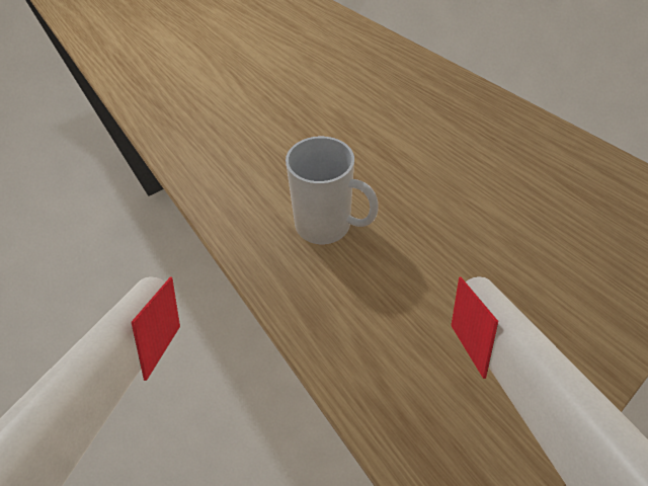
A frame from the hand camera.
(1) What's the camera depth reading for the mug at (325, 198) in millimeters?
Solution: Around 395 mm
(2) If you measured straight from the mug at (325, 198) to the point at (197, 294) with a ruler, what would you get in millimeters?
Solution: Around 1180 mm
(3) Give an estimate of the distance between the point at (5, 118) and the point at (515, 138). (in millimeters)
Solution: Around 2770 mm
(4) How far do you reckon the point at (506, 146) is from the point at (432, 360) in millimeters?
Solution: Around 383 mm
